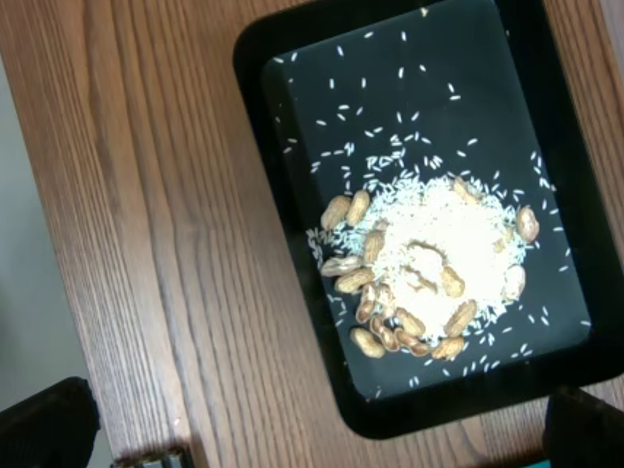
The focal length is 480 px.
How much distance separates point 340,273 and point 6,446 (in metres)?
0.260

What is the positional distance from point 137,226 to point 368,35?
209 mm

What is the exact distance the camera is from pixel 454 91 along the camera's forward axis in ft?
1.038

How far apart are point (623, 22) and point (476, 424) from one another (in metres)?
0.282

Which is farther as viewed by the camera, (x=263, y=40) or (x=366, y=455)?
(x=366, y=455)

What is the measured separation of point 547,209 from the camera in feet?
1.025

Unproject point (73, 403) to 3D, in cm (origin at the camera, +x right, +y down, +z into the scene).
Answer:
(-4.4, 3.1, 8.8)

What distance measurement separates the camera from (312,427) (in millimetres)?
334

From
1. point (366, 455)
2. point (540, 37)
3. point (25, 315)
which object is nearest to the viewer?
point (540, 37)

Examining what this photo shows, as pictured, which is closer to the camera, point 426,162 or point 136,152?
point 426,162

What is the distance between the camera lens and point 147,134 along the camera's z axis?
338 millimetres

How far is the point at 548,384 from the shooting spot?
300 millimetres

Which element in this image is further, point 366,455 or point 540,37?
point 366,455

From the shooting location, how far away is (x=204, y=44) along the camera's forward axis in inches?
13.10

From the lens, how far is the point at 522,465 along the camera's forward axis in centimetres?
32.1

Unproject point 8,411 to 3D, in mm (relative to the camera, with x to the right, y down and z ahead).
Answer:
(-49, 29, 77)

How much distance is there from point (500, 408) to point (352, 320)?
11.0 centimetres

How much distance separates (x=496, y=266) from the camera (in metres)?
0.311

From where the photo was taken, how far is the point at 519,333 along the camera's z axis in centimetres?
31.7

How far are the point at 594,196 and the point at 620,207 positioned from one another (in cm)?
5.0

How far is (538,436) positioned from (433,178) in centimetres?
19.2

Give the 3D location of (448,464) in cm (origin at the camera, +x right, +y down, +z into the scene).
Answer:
(9.5, 16.1, 32.6)

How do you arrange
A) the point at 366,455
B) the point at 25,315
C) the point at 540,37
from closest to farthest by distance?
the point at 540,37
the point at 366,455
the point at 25,315
